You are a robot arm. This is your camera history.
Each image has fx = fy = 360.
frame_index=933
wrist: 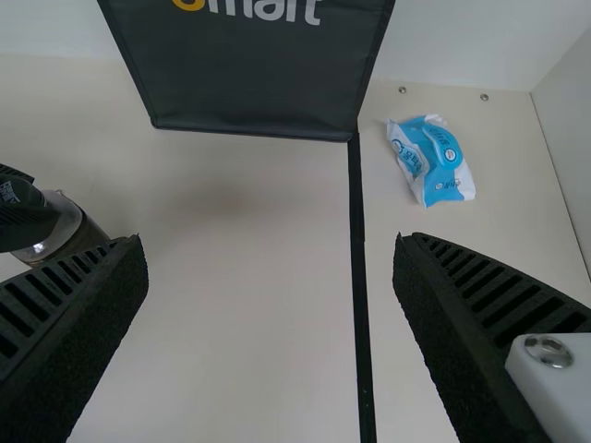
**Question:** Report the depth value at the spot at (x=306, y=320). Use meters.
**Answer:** 0.422

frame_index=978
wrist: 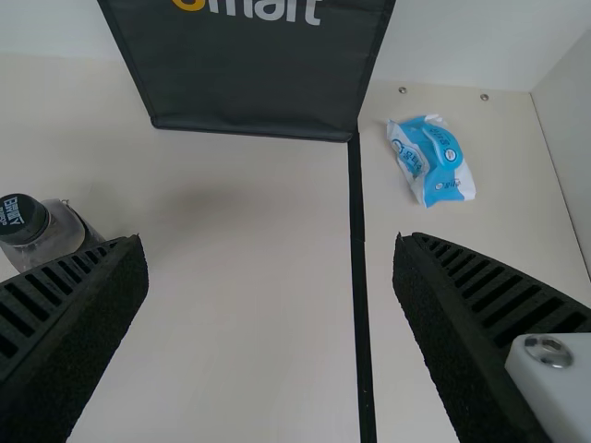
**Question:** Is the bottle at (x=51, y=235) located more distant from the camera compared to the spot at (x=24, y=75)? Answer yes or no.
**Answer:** no

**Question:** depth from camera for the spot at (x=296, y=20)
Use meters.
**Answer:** 0.367

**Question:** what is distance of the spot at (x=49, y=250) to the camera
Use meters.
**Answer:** 0.305

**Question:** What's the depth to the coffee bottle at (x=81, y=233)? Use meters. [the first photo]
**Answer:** 0.326

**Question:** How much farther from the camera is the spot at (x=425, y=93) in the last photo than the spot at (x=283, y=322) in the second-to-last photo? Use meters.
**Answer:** 0.174

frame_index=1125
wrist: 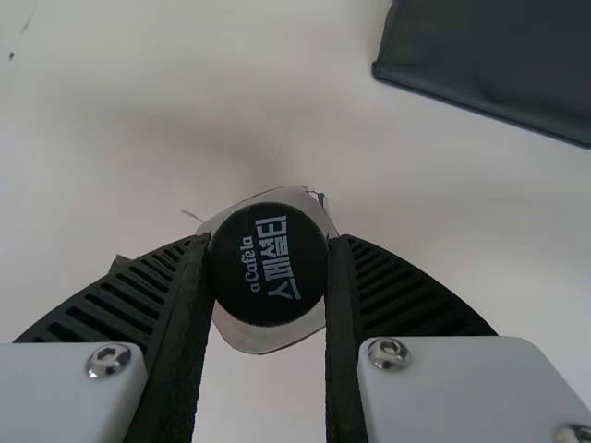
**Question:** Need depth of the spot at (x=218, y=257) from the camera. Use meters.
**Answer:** 0.110

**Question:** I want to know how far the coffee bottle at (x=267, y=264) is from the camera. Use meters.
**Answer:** 0.109

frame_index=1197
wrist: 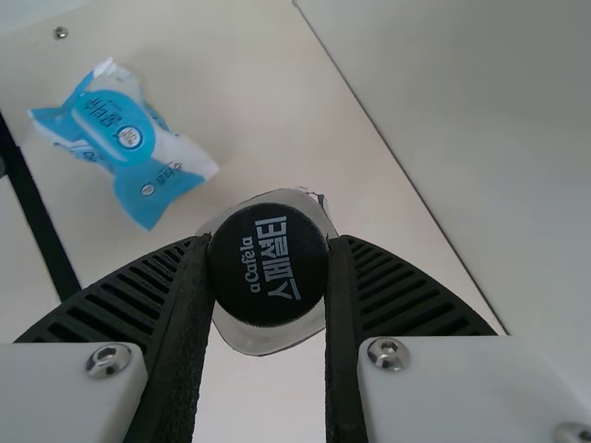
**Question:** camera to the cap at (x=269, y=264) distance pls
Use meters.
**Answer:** 0.108

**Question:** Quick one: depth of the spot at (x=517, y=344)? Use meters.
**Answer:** 0.066

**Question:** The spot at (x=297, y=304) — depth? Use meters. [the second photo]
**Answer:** 0.430

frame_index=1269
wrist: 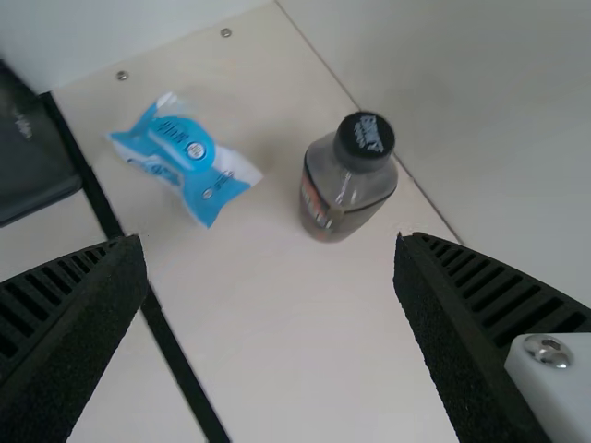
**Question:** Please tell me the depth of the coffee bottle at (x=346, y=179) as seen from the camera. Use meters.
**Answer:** 0.259

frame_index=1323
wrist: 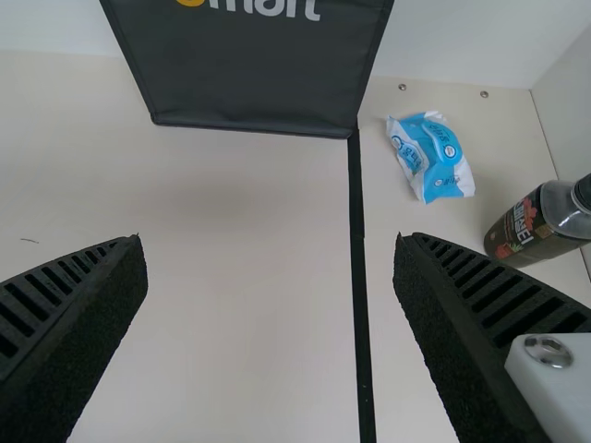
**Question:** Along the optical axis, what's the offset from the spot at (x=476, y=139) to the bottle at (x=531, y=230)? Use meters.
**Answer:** -0.168

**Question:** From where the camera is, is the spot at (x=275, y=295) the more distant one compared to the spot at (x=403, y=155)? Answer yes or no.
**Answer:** no

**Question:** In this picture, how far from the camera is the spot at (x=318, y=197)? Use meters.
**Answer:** 0.492

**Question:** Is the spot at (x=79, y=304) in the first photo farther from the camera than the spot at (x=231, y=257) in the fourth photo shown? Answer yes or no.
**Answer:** no

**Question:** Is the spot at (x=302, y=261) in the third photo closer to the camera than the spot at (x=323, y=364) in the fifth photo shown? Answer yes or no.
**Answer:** yes

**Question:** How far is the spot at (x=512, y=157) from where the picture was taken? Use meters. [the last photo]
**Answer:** 0.549

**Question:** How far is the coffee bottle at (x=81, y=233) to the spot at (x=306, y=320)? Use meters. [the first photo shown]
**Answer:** 0.250

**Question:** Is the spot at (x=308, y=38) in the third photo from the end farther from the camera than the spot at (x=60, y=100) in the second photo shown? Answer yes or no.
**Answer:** no

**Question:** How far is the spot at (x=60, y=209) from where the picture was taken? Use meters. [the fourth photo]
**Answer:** 0.315

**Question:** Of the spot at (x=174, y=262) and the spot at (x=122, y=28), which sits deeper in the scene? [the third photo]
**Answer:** spot at (x=122, y=28)

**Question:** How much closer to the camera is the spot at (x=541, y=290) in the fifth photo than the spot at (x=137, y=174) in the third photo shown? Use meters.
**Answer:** 0.252

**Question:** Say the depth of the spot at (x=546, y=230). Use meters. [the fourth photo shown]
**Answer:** 0.237

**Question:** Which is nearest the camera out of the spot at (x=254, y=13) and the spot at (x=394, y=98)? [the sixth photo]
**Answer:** spot at (x=254, y=13)

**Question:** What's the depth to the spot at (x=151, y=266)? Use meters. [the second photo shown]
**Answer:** 0.435

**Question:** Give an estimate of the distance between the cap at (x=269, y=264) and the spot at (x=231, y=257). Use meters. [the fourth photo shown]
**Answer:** 0.012

